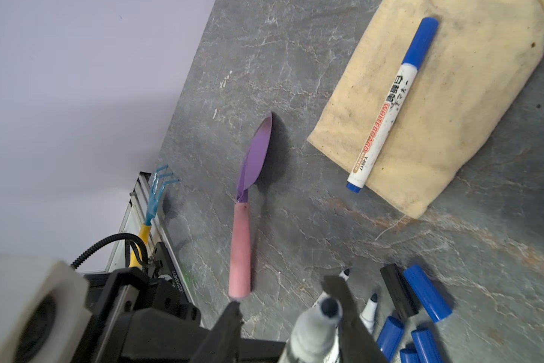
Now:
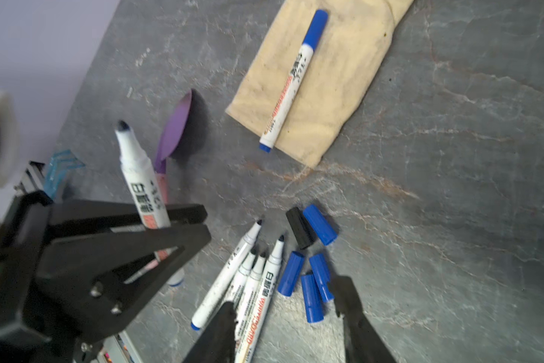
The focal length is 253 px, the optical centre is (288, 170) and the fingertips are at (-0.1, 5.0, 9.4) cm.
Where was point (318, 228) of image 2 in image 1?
[424, 296]
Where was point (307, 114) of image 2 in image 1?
[408, 150]
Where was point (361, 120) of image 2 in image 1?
[489, 161]
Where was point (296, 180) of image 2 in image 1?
[392, 228]
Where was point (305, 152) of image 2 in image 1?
[406, 199]
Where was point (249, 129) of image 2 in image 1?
[334, 162]
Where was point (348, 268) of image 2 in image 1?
[467, 357]
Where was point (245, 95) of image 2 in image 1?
[329, 122]
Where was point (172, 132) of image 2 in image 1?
[254, 161]
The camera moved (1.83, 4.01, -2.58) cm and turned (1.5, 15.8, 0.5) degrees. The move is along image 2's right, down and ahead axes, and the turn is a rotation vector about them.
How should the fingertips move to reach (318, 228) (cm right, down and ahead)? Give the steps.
In image 1: (424, 296)
Lens distortion: small
With the camera's turn undone = (424, 296) rotated by (-1.5, -15.8, -0.5) degrees = (346, 291)
Shift in y = 291 - 228 = 63 px
Pixels from centre = 291 - 170 = 121 px
Depth = (focal length * move down - pixels from centre * move ahead) / shift = (253 * 4.01 - 121 * (-2.58)) / 63 = (1014.53 - (-312.18)) / 63 = 1326.71 / 63 = 21.1 cm
Right of the camera ≈ 2.5 cm
Down from the camera ≈ 4.5 cm
Offset = (right, down, depth) - fingertips = (2.5, 4.5, 21.1) - (-0.1, 5.0, 9.4) = (2.6, -0.5, 11.7) cm
Would closing now pinch that exact spot? no
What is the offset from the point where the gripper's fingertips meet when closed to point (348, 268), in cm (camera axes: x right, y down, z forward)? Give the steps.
In image 1: (467, 357)
Lens distortion: small
With the camera's turn undone = (467, 357) rotated by (-1.5, -15.8, -0.5) degrees = (381, 340)
Shift in y = 340 - 268 = 72 px
Pixels from centre = 340 - 170 = 170 px
Depth = (focal length * move down - pixels from centre * move ahead) / shift = (253 * 4.01 - 170 * (-2.58)) / 72 = (1014.53 - (-438.6)) / 72 = 1453.13 / 72 = 20.2 cm
Right of the camera ≈ 4.7 cm
Down from the camera ≈ 7.2 cm
Offset = (right, down, depth) - fingertips = (4.7, 7.2, 20.2) - (-0.1, 5.0, 9.4) = (4.8, 2.2, 10.8) cm
Would closing now pinch that exact spot? no
